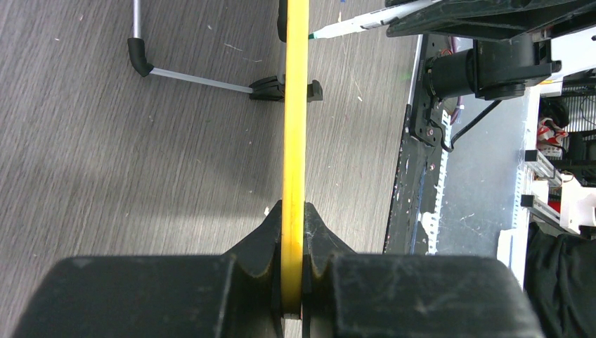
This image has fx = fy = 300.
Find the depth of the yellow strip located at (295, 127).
The yellow strip located at (295, 127) sits about 85 mm away.
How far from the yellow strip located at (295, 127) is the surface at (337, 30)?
They're about 152 mm apart.
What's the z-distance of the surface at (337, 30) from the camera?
Close to 208 mm.
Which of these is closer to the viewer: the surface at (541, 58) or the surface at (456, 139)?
The surface at (541, 58).
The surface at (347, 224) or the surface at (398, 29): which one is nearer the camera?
The surface at (398, 29), it seems.
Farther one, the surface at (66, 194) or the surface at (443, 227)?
The surface at (443, 227).
